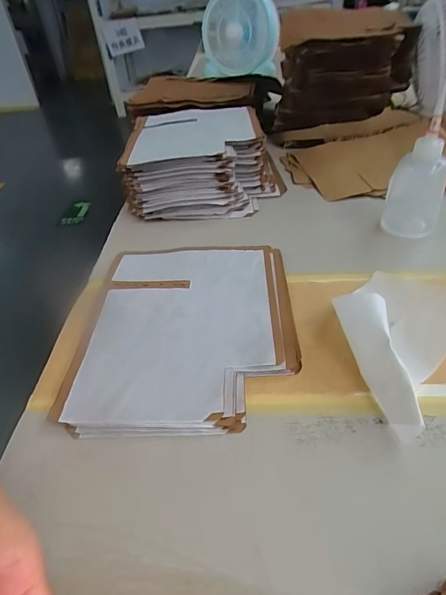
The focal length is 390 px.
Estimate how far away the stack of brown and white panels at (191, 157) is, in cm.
67.4
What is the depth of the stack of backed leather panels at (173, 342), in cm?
39.6
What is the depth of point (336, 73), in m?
0.660
